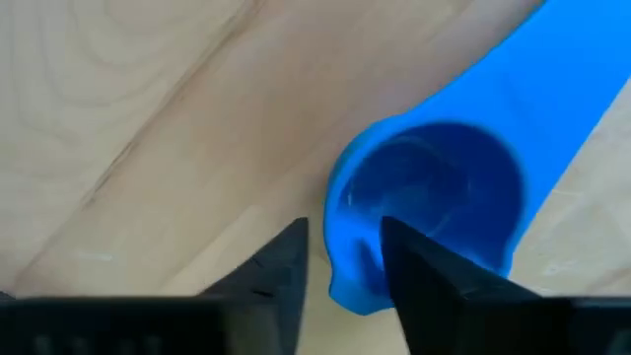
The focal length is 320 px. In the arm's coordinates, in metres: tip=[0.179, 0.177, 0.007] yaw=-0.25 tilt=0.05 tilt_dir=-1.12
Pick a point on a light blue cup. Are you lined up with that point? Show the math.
Light blue cup: at (455, 167)
Where the gripper would land: (347, 236)
Error right in the image ≈ 0.035 m
Error up in the image ≈ 0.023 m
Image right, in the arm's axes = (cos(yaw), sin(yaw)) = (cos(-0.25), sin(-0.25)) = (0.969, -0.247)
Image up, in the arm's axes = (-sin(yaw), cos(yaw)) = (0.247, 0.969)
Move = error right · image right + error up · image up = 0.035 · (0.969, -0.247) + 0.023 · (0.247, 0.969) = (0.040, 0.014) m
New position = tip + move = (0.179, 0.177) + (0.040, 0.014) = (0.219, 0.191) m
Length of the move = √(0.040² + 0.014²) = 0.042 m
Lined up (within 0.02 m)? 0.042 ≥ 0.02, so no
